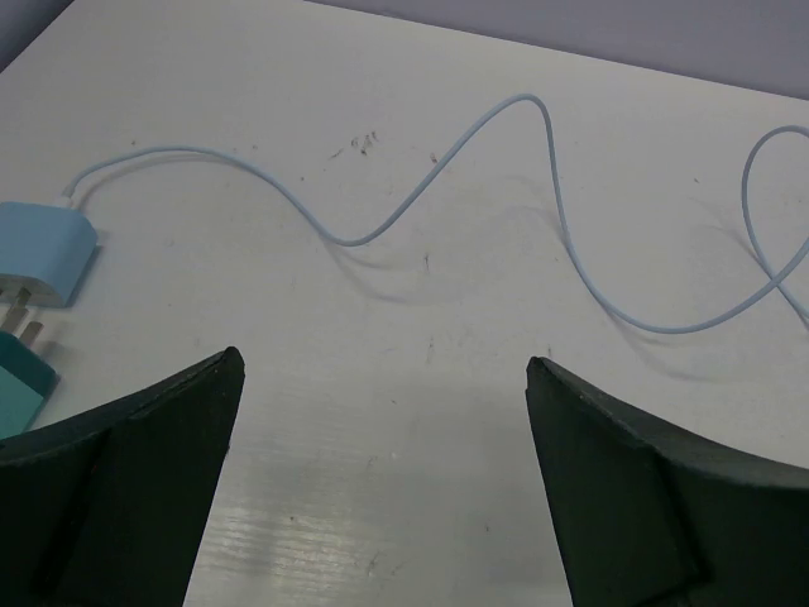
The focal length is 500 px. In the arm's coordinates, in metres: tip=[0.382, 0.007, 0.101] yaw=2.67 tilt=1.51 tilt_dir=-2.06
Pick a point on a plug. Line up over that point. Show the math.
Plug: pixel (46, 240)
Where the gripper would land: (363, 461)
Offset right in the picture ≈ -0.157 m
Offset up in the picture ≈ 0.086 m
Picture right, in the arm's axes = (cos(yaw), sin(yaw)) = (cos(2.67), sin(2.67)) = (-0.891, 0.454)
Picture up, in the arm's axes = (-sin(yaw), cos(yaw)) = (-0.454, -0.891)
Move = offset right × picture right + offset up × picture up = -0.157 × (-0.891, 0.454) + 0.086 × (-0.454, -0.891) = (0.101, -0.148) m
Goal = tip + move = (0.382, 0.007) + (0.101, -0.148) = (0.483, -0.141) m
Distance to move = √(0.101² + (-0.148)²) = 0.179 m
Lined up already (within 0.02 m)? 0.179 ≥ 0.02, so no
